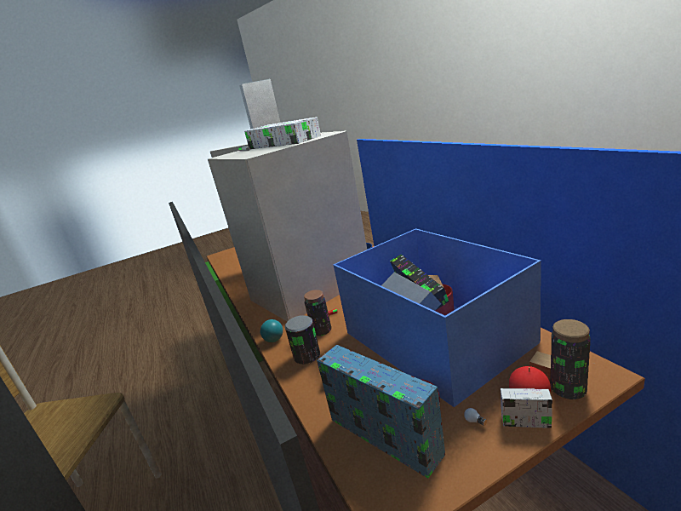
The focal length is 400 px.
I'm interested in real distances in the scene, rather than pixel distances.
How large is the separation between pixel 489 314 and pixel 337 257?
62.0 cm

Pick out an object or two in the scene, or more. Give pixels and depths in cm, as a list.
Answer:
- bulb (474, 416): 77.6 cm
- jar (317, 312): 113.3 cm
- box (283, 134): 120.5 cm
- can (302, 339): 102.6 cm

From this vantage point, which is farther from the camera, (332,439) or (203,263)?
(203,263)

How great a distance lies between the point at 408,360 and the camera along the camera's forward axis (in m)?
0.923

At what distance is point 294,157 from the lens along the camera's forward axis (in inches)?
46.03

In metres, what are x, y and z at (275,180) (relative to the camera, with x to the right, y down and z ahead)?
(-0.186, -0.215, 1.142)

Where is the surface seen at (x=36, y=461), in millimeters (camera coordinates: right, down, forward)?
(-772, 521, 1016)

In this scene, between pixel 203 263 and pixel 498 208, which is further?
pixel 498 208

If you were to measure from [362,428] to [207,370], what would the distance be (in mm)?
1922

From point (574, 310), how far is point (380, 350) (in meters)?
0.720

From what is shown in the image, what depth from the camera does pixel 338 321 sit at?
1.224m

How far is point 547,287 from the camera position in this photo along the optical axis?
137.0 cm

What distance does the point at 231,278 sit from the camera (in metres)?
1.699

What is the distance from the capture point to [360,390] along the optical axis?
734 millimetres

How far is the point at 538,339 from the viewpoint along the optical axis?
0.959 meters

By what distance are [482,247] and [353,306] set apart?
1.184 feet

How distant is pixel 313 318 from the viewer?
1.142m

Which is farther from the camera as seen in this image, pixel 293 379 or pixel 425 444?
pixel 293 379
